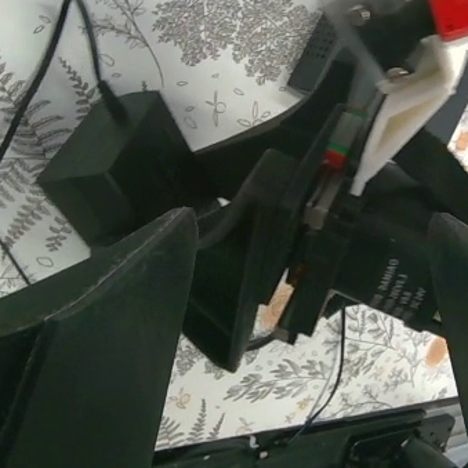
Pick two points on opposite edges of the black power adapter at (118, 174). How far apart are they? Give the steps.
Real size ≈ 6.3 cm
Endpoints: (59, 209), (182, 138)
Size in pixels = √((182 − 59)² + (209 − 138)²) = 142 px
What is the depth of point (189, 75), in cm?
30.1
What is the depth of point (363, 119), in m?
0.190
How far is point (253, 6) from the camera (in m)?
0.315
